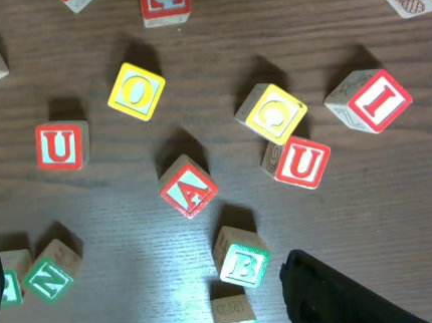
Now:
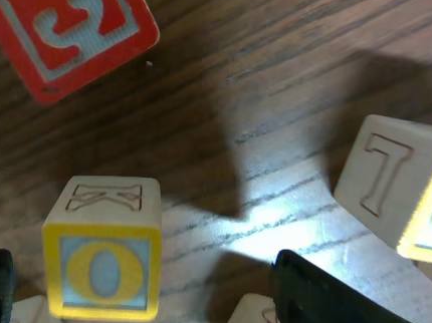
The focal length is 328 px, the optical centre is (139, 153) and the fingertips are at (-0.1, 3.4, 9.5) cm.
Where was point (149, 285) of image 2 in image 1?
[151, 104]
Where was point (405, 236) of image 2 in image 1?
[249, 116]
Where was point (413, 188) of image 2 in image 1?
[257, 101]
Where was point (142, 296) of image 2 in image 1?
[147, 108]
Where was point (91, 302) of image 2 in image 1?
[126, 104]
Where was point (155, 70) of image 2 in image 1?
[180, 33]
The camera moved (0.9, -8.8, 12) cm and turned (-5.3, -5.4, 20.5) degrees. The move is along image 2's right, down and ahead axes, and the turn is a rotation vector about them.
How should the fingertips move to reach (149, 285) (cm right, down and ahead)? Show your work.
Same point in image 1: (151, 104)
Lens distortion: small
Without the rotation = (151, 104) rotated by (5.3, 5.4, -20.5) degrees = (158, 66)
Disparity in y = 66 - 285 = -219 px
Pixels from centre = 66 - 153 = -87 px
Depth = (focal length * move down - pixels from centre * move ahead) / disparity = (328 * (-8.8) - (-87) * 12) / (-219) = (-2886.4 - (-1044)) / (-219) = -1842.4 / (-219) = 8.4 cm
Right of the camera = (x - centre x) * depth / focal length = (149 - 139) * 8.4 / 328 = 0.3 cm
Down from the camera = (y - centre y) * depth / focal length = (285 - 153) * 8.4 / 328 = 3.4 cm
From the fingertips = (right, down, depth) - fingertips = (0.3, 3.4, 8.4) - (-0.1, 3.4, 9.5) = (0.4, 0.0, -1.1) cm
Between the fingers? yes
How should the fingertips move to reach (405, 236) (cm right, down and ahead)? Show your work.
Same point in image 1: (249, 116)
Lens distortion: small
Without the rotation = (249, 116) rotated by (5.3, 5.4, -20.5) degrees = (260, 39)
Disparity in y = 39 - 236 = -197 px
Pixels from centre = 39 - 153 = -114 px
Depth = (focal length * move down - pixels from centre * move ahead) / disparity = (328 * (-8.8) - (-114) * 12) / (-197) = (-2886.4 - (-1368)) / (-197) = -1518.4 / (-197) = 7.7 cm
Right of the camera = (x - centre x) * depth / focal length = (405 - 139) * 7.7 / 328 = 6.2 cm
Down from the camera = (y - centre y) * depth / focal length = (236 - 153) * 7.7 / 328 = 1.9 cm
From the fingertips = (right, down, depth) - fingertips = (6.2, 1.9, 7.7) - (-0.1, 3.4, 9.5) = (6.3, -1.5, -1.8) cm
Between the fingers? no
